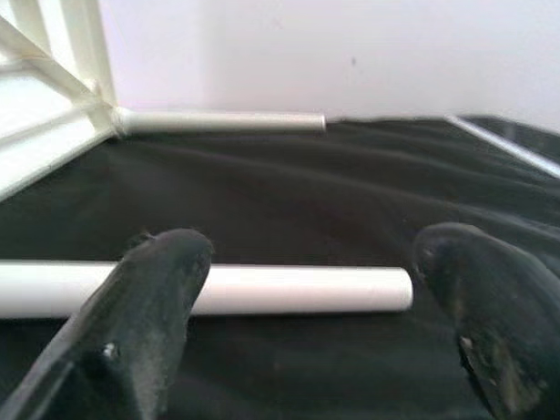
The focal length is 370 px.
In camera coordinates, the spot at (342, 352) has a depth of 23.0 centimetres.
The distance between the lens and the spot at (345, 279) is 25.1 centimetres.
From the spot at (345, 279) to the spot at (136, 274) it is 19.8 centimetres.
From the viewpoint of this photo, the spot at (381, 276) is 25.3 centimetres away.
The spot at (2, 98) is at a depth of 38.5 centimetres.
